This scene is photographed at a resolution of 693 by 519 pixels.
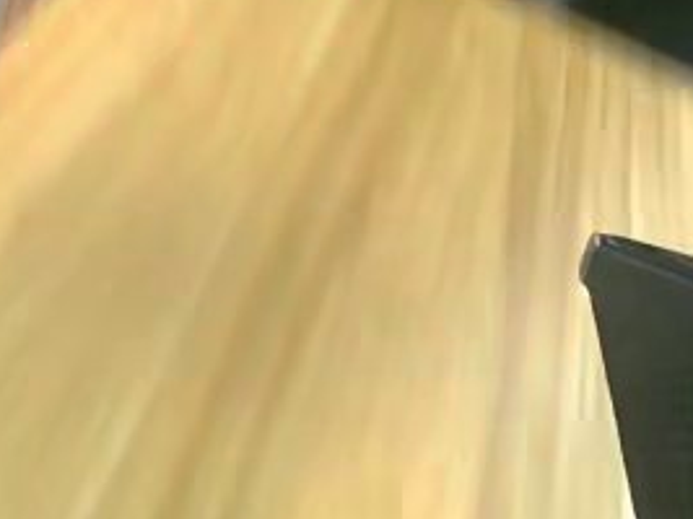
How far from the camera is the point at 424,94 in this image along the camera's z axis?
377 millimetres

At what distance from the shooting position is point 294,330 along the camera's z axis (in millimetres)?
278

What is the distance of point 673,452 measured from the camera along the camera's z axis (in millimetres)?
94

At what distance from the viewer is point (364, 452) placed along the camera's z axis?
0.26m

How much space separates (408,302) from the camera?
0.30 metres

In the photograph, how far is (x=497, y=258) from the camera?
1.070ft

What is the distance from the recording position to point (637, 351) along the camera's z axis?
10.2 centimetres

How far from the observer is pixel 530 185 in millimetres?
361

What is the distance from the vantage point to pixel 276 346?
27.2cm
